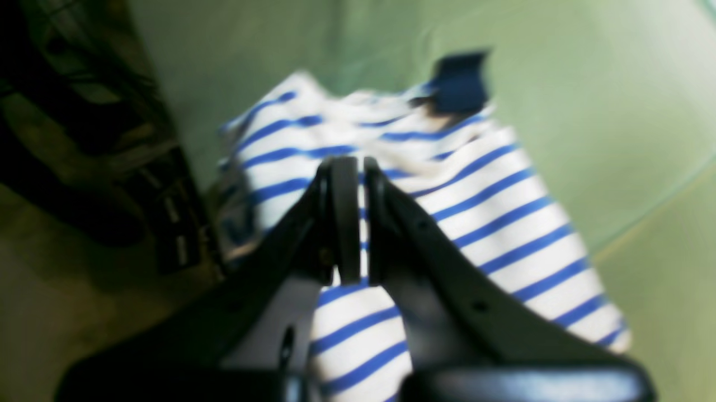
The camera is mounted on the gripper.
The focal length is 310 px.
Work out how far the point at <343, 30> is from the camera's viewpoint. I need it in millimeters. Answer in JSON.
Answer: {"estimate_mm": 268}
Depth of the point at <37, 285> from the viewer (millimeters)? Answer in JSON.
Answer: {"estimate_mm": 877}
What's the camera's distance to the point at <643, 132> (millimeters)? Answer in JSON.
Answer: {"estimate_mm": 254}
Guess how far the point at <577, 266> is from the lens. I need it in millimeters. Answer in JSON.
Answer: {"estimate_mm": 212}
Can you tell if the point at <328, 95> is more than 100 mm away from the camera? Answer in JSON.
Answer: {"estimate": true}
